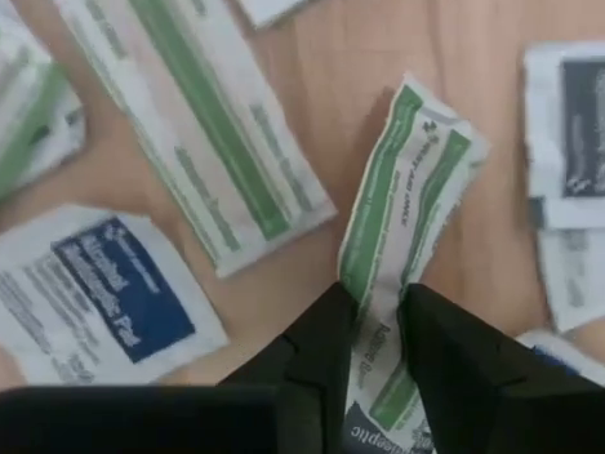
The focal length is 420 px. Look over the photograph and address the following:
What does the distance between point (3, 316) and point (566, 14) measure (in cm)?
16.1

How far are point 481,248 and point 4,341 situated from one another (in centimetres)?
12.5

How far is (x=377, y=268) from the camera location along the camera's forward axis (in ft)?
0.34

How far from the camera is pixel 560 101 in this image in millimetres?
104

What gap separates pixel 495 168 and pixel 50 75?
0.363ft

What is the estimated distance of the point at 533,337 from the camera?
11.3 centimetres

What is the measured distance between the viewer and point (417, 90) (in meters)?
0.10

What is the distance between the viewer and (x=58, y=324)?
0.11 m

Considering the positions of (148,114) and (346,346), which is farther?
(148,114)

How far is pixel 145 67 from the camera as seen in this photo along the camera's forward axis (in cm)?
10.3

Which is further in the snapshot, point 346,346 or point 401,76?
point 401,76

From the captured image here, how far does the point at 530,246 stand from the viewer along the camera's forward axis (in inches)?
4.32

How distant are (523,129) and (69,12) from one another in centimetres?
11.3

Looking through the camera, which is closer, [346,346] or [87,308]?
[346,346]

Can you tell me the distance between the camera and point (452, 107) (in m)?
0.10

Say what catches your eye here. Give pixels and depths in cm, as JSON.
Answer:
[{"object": "shared packet scatter", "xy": [134, 111], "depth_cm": 10.4}, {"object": "green-striped strip packet", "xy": [406, 201], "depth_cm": 10.1}]

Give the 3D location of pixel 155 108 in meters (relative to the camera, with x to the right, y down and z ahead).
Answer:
(-0.035, -0.028, 0.104)

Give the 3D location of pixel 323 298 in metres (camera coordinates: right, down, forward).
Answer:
(0.005, 0.016, 0.094)
